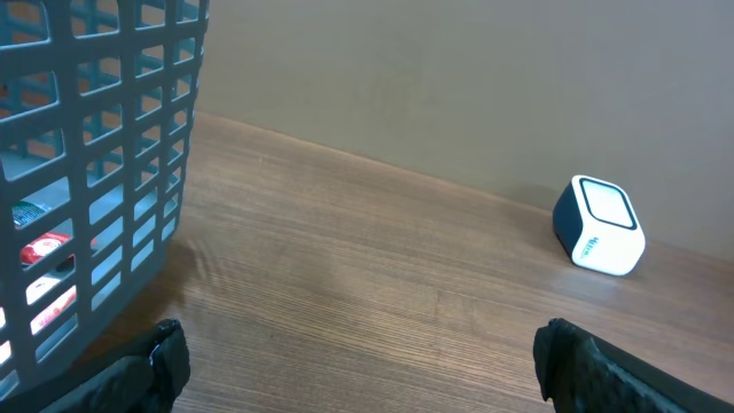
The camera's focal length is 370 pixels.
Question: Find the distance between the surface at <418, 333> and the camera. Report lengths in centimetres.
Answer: 33.4

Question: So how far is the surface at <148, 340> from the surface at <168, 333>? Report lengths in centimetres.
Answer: 0.7

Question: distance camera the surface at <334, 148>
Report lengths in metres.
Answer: 0.623

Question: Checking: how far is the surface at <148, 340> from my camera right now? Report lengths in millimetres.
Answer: 80

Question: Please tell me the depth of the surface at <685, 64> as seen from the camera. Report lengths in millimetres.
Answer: 501

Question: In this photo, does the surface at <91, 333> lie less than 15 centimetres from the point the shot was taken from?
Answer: no

